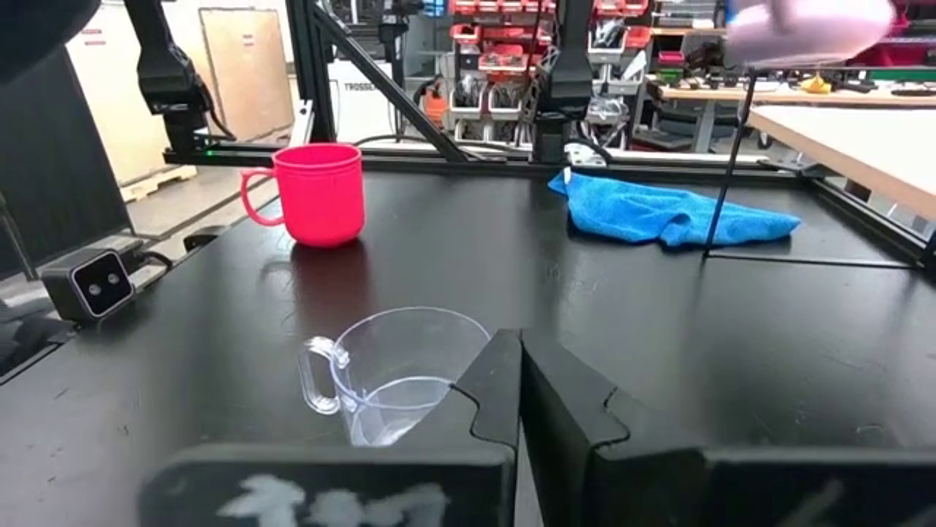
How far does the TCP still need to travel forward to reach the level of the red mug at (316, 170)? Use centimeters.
35.1
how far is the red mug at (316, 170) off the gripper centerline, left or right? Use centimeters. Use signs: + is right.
-15.7
